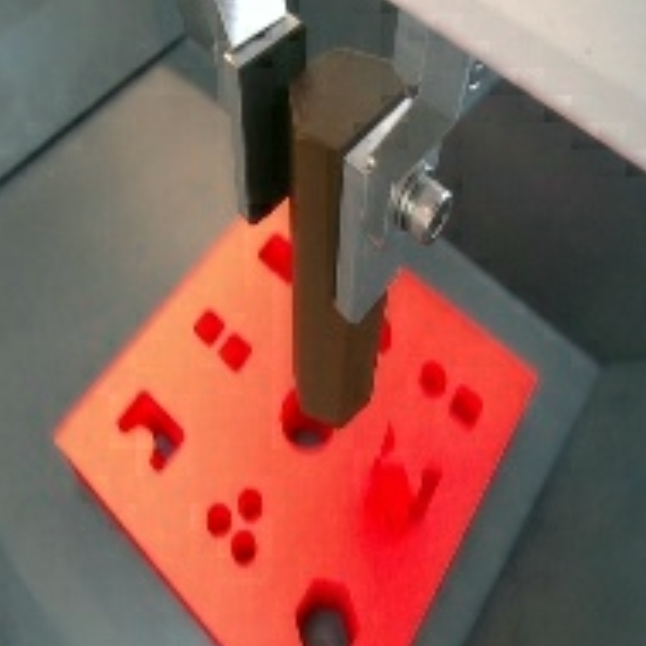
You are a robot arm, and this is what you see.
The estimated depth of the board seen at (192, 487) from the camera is 32.1 cm.
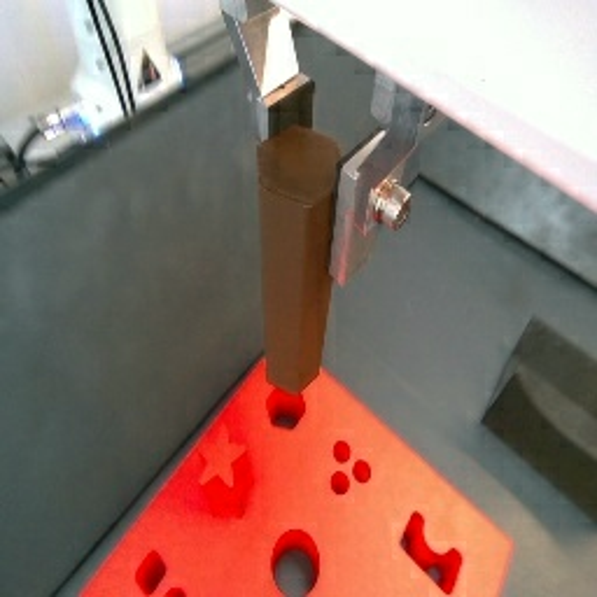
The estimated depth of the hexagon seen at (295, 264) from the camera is 13.6 cm.
